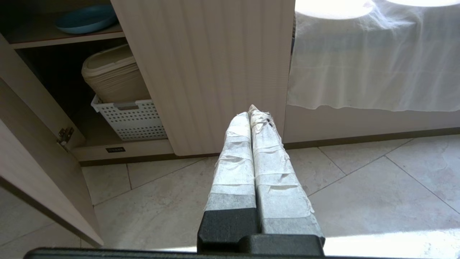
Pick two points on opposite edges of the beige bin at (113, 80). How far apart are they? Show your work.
Physical span ≈ 18.0 cm
Edge pixels: (101, 51), (123, 101)
Span in the image = √((123 - 101)² + (101 - 51)²) = 55 px
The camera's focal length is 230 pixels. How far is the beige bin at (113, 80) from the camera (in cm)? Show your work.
Distance from the camera = focal length × physical span / span in the image = 230 × 18.0 / 55 = 75.3 cm
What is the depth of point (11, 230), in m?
0.782
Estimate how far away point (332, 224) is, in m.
0.690
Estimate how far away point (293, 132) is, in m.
0.833
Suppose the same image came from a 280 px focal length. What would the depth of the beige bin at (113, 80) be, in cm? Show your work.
Distance from the camera = focal length × physical span / span in the image = 280 × 18.0 / 55 = 91.6 cm
